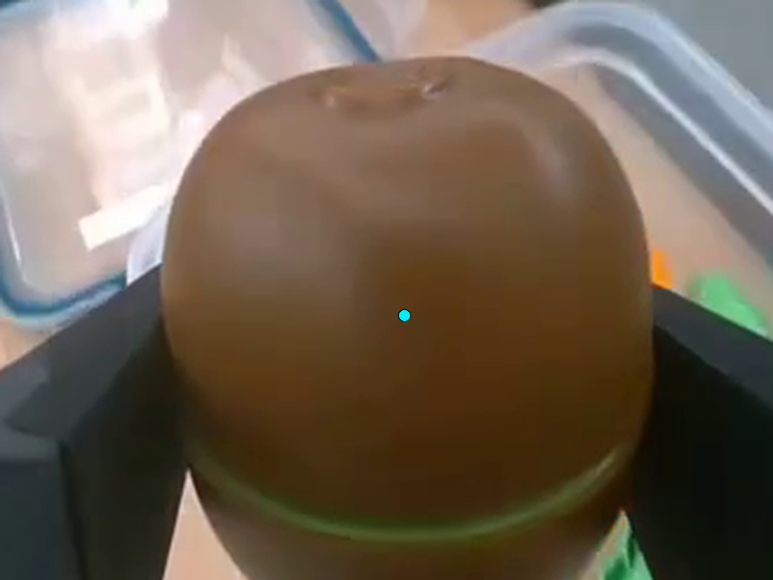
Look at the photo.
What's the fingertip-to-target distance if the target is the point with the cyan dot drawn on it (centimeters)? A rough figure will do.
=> 4 cm
